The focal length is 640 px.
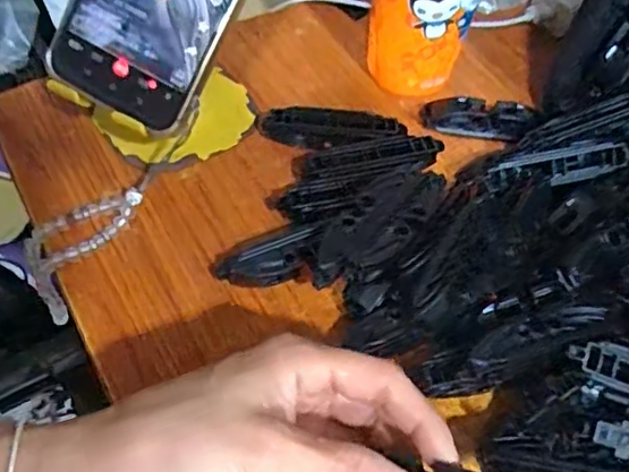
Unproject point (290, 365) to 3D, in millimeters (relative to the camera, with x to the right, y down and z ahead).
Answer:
(-9, 47, 232)

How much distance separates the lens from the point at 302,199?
1.143ft

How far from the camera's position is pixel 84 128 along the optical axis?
0.385 meters

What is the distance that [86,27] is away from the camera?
32.6 centimetres

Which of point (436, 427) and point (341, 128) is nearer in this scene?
point (436, 427)

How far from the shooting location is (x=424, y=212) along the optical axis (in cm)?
32.4

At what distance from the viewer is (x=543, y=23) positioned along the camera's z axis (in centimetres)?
46.8

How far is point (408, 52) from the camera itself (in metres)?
0.396

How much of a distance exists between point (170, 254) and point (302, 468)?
0.163 metres

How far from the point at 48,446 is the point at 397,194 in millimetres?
200

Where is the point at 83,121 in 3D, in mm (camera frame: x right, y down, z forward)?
(-139, -69, 387)

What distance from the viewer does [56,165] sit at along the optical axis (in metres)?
0.384

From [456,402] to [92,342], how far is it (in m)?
0.173

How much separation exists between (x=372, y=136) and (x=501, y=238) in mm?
103

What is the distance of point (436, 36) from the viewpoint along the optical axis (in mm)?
383

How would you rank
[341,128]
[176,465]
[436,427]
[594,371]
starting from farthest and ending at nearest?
[341,128] → [594,371] → [436,427] → [176,465]

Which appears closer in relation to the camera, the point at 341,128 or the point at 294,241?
the point at 294,241

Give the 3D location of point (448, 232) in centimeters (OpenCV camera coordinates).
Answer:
(6.5, -0.2, 31.2)

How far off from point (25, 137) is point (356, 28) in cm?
23.5

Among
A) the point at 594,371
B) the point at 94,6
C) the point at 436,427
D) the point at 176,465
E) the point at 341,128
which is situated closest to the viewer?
the point at 176,465

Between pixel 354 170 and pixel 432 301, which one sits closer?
pixel 432 301

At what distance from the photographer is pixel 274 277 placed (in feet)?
1.061

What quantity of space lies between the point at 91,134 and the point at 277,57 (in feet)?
0.450
